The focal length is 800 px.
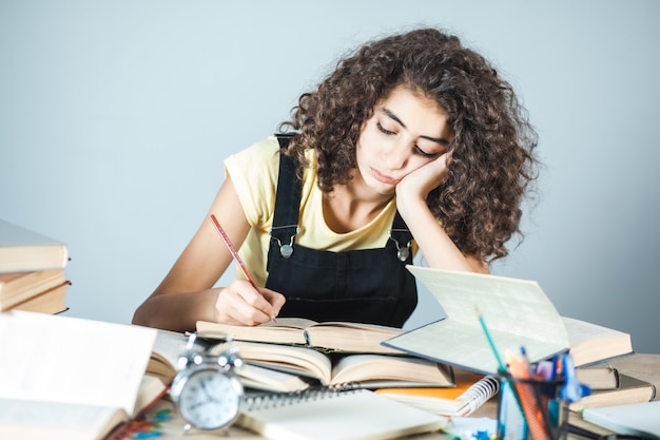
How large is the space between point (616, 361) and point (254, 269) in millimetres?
968

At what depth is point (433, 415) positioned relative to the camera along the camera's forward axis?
3.60 ft

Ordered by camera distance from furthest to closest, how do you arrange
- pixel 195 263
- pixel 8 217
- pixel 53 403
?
pixel 8 217 → pixel 195 263 → pixel 53 403

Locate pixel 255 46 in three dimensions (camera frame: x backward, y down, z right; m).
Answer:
(-2.88, -0.62, -0.27)

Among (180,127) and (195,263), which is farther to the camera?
(180,127)

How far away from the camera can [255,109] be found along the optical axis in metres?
2.90

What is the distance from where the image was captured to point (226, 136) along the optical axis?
290cm

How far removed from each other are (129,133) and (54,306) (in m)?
1.74

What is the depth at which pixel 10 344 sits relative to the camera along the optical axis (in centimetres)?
103

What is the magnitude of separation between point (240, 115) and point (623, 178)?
1.41 meters

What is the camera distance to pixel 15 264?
3.61ft

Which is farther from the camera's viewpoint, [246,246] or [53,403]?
[246,246]

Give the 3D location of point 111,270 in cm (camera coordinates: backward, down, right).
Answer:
(-289, 18, -79)

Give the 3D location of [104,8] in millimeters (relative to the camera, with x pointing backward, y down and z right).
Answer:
(-2803, -739, -789)

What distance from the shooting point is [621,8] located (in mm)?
2885

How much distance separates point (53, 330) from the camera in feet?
3.41

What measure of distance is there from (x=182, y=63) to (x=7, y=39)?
1.96 ft

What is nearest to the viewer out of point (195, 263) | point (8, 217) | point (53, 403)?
point (53, 403)

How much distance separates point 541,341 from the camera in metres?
1.22

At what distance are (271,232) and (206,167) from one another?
3.20ft

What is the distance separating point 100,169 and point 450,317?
1.81 meters

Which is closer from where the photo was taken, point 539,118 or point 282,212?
point 282,212

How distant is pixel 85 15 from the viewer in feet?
9.16
